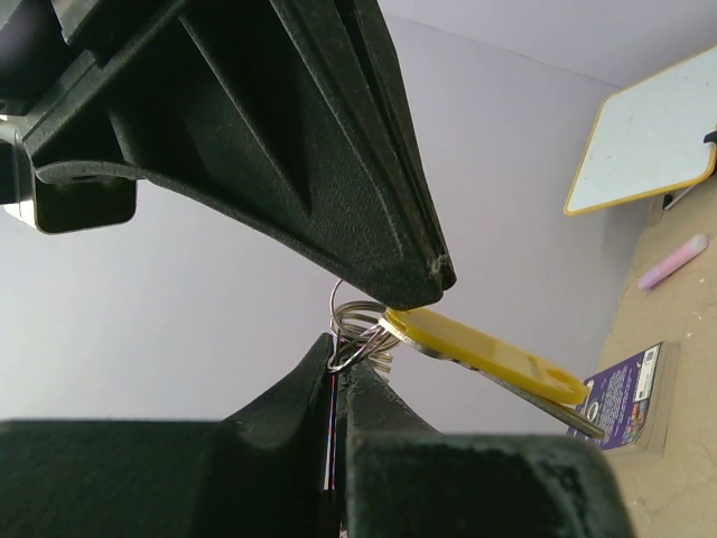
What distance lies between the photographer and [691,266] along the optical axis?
1.785 ft

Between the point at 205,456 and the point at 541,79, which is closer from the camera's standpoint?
the point at 205,456

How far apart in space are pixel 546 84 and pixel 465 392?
24.97 inches

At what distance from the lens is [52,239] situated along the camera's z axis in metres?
0.815

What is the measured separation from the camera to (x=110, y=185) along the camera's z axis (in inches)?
7.31

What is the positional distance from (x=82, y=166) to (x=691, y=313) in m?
0.600

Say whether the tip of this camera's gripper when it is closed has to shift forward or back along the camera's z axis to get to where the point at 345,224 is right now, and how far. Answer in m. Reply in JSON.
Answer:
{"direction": "back", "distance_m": 0.049}

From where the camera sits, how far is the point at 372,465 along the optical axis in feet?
0.111

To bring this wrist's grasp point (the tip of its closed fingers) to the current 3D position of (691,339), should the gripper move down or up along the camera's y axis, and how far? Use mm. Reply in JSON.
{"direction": "down", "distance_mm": 49}

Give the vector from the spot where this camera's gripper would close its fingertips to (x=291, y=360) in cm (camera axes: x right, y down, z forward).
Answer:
(-11.3, 12.2, 58.4)

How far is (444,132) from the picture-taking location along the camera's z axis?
2.809 ft

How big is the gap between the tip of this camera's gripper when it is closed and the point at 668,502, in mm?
436

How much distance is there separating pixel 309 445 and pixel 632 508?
1.709 ft

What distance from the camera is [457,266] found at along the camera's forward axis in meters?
0.778

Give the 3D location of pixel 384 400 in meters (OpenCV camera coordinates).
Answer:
(0.004, 0.027, 0.092)

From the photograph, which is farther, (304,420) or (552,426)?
(552,426)

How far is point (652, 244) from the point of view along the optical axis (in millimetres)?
692

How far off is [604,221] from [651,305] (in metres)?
0.231

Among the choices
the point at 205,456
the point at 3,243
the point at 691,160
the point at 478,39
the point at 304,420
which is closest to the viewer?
the point at 205,456

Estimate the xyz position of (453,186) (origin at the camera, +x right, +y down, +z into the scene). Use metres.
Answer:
(0.168, -0.162, 0.822)

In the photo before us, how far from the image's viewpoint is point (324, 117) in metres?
0.093

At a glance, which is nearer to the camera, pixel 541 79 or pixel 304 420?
pixel 304 420

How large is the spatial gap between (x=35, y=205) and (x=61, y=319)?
0.750 meters

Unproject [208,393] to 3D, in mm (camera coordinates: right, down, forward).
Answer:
(-259, 202, 726)

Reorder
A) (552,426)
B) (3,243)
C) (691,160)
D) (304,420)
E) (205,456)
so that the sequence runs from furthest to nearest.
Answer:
(3,243), (552,426), (691,160), (304,420), (205,456)

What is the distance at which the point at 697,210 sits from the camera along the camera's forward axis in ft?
1.948

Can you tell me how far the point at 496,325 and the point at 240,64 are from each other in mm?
709
